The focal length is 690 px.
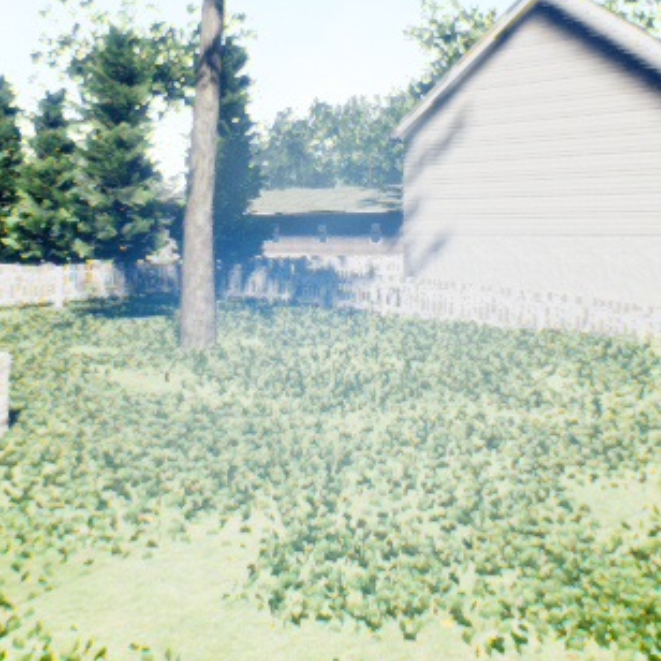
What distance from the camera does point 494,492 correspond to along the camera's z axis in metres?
7.84

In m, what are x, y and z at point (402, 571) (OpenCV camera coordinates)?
(0.60, 1.92, 6.09)

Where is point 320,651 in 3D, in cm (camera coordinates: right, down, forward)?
(-6, 212, 513)

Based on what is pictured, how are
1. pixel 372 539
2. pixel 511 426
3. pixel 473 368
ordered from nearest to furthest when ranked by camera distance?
pixel 372 539, pixel 511 426, pixel 473 368

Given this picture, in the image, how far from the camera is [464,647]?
5.27m

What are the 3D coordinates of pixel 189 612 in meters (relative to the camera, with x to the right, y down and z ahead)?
(-1.02, 1.99, 5.45)

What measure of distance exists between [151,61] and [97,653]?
53.5 meters

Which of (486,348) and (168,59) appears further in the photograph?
(168,59)

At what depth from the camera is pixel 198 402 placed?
424 inches

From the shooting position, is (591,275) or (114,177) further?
(114,177)

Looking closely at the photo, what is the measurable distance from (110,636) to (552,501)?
466 cm

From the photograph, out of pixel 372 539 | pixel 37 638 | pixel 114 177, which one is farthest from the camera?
pixel 114 177

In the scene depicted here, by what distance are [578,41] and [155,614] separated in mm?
19227

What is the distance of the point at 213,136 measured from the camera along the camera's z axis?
15.2 meters

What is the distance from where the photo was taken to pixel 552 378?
1287 centimetres

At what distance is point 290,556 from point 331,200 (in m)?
50.0

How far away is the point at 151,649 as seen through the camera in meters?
5.02

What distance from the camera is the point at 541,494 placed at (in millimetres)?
7859

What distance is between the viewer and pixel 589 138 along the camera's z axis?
1926 centimetres

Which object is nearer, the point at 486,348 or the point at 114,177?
the point at 486,348

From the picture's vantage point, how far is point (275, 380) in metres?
12.2

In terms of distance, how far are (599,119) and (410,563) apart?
54.7 feet

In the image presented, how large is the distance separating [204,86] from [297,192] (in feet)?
151
